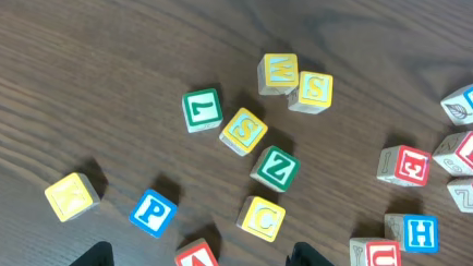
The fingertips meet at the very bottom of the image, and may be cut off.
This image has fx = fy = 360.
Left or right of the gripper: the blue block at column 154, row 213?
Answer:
left
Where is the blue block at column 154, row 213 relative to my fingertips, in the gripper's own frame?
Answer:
left 1.4 inches, down 4.4 inches and forward 6.5 inches
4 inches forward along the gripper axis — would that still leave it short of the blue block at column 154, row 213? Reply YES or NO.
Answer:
YES
